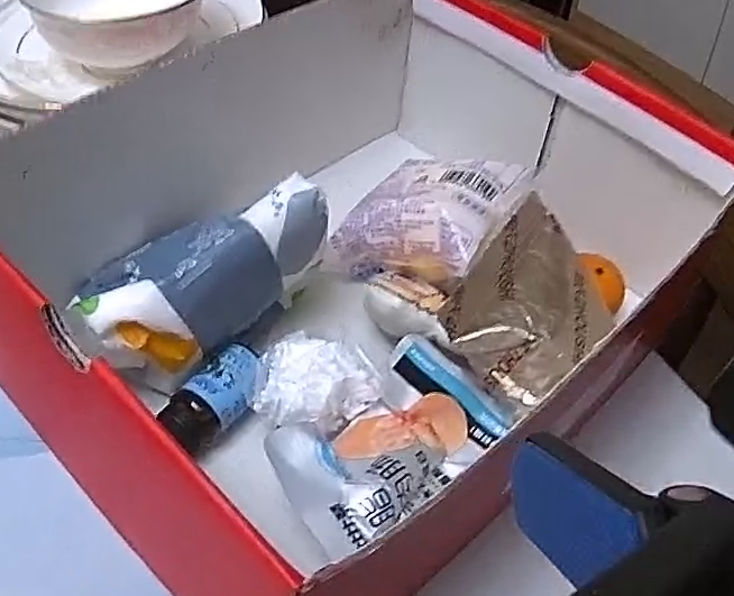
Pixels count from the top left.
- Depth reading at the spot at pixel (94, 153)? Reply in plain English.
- It's 0.341 metres away.
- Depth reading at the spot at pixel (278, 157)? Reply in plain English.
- It's 0.439 metres away.
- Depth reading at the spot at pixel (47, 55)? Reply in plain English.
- It's 0.484 metres away.
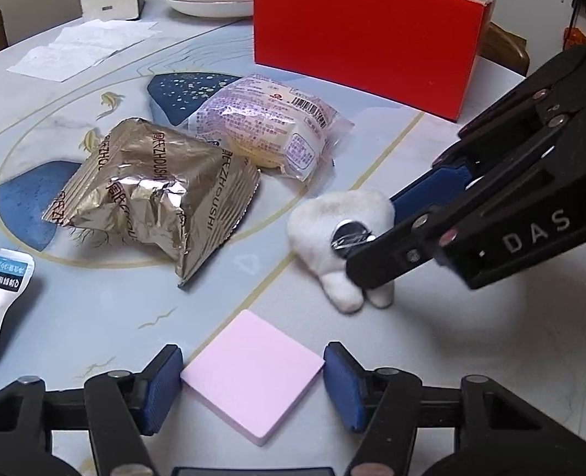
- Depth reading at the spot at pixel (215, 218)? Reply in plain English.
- It's 0.205 metres away.
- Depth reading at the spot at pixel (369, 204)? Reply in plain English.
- It's 0.189 metres away.
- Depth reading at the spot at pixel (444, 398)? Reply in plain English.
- It's 0.096 metres away.
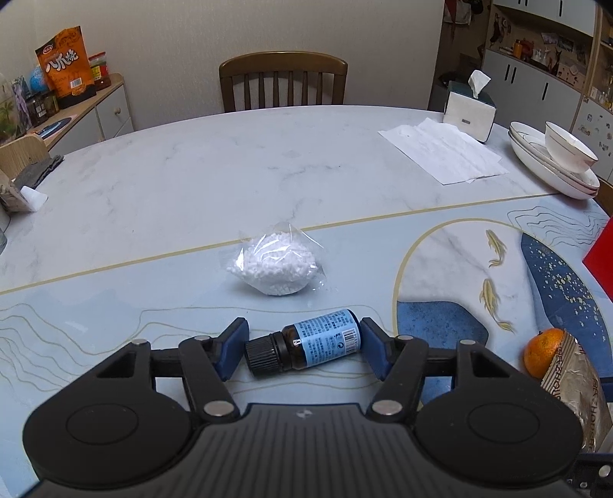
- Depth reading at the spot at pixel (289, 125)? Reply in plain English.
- It's 0.386 metres away.
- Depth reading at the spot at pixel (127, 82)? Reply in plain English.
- It's 0.763 metres away.
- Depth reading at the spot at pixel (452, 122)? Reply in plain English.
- It's 0.411 metres away.
